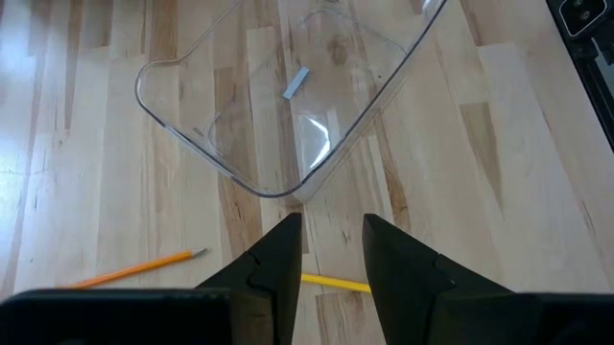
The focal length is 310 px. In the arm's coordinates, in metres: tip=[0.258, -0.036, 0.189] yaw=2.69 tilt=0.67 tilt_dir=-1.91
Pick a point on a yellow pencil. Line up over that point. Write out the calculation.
Yellow pencil: pixel (330, 282)
Where the gripper would land: (340, 259)
Gap right in the picture ~ -0.011 m
Gap up in the picture ~ -0.021 m
Picture right, in the arm's axes = (cos(yaw), sin(yaw)) = (cos(2.69), sin(2.69)) = (-0.900, 0.436)
Picture up, in the arm's axes = (-sin(yaw), cos(yaw)) = (-0.436, -0.900)
Move = gap right * picture right + gap up * picture up = -0.011 * (-0.900, 0.436) + (-0.021) * (-0.436, -0.900) = (0.019, 0.014) m
Target = tip + move = (0.258, -0.036) + (0.019, 0.014) = (0.277, -0.022) m
Length of the move = sqrt(0.019**2 + 0.014**2) = 0.024 m
Already lined up (within 0.02 m)? 0.024 >= 0.02, so no
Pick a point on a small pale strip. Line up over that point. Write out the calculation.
Small pale strip: pixel (295, 81)
Where the gripper would land: (340, 259)
Gap right in the picture ~ -0.046 m
Gap up in the picture ~ 0.202 m
Picture right, in the arm's axes = (cos(yaw), sin(yaw)) = (cos(2.69), sin(2.69)) = (-0.900, 0.436)
Picture up, in the arm's axes = (-sin(yaw), cos(yaw)) = (-0.436, -0.900)
Move = gap right * picture right + gap up * picture up = -0.046 * (-0.900, 0.436) + 0.202 * (-0.436, -0.900) = (-0.047, -0.202) m
Target = tip + move = (0.258, -0.036) + (-0.047, -0.202) = (0.211, -0.238) m
Length of the move = sqrt((-0.047)**2 + (-0.202)**2) = 0.207 m
Already lined up (within 0.02 m)? 0.207 >= 0.02, so no
